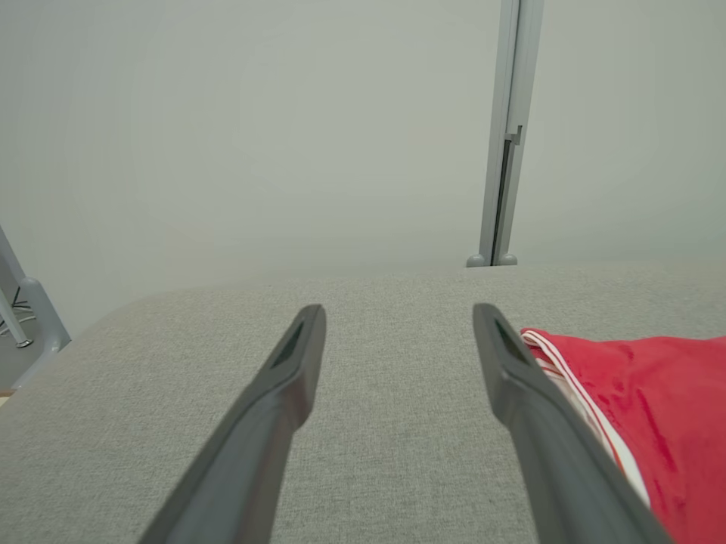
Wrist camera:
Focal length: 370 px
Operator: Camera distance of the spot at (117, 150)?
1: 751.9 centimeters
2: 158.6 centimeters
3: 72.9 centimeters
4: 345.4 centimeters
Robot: 3: 72.9 centimeters
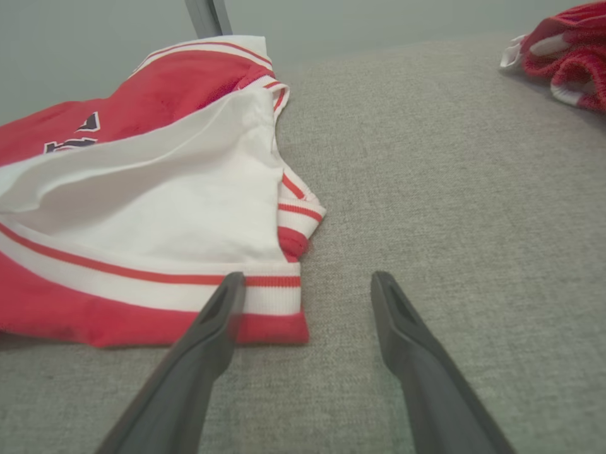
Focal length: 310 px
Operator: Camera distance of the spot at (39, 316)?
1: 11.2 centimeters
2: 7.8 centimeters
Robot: 1: 11.2 centimeters
